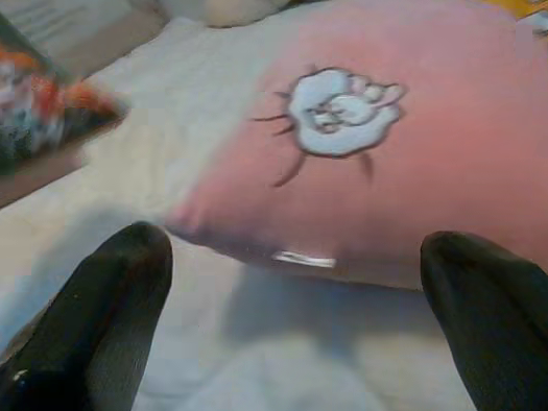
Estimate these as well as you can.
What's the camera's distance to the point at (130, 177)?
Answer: I'd estimate 483 mm.
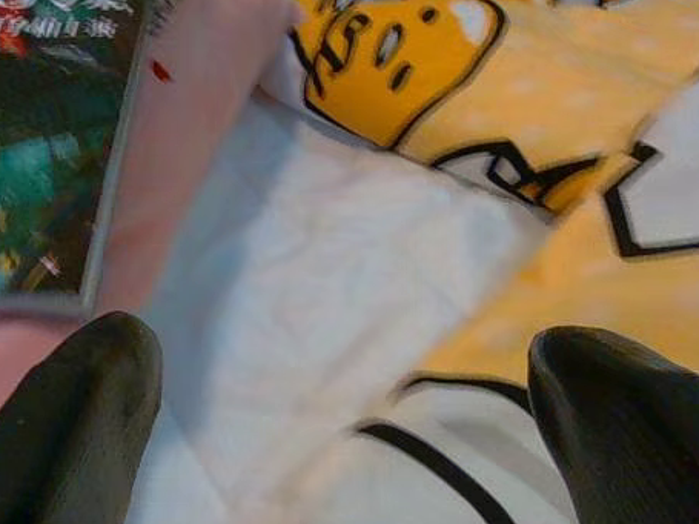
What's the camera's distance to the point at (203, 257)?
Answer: I'd estimate 274 mm.
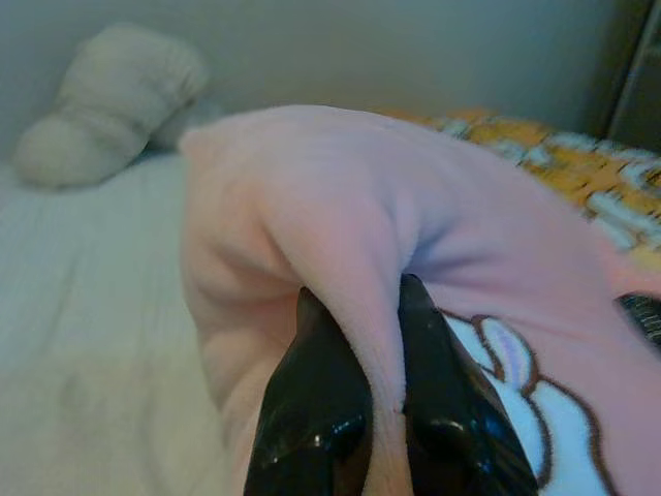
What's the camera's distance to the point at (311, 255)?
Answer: I'd estimate 74 mm.
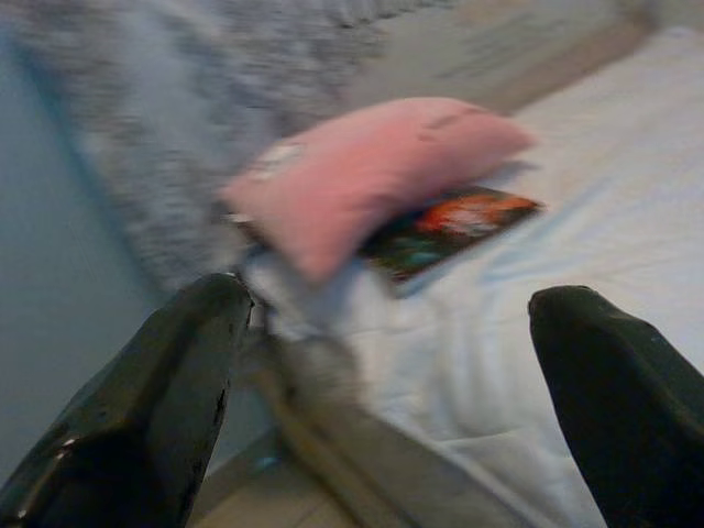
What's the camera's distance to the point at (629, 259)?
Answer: I'd estimate 400 mm.
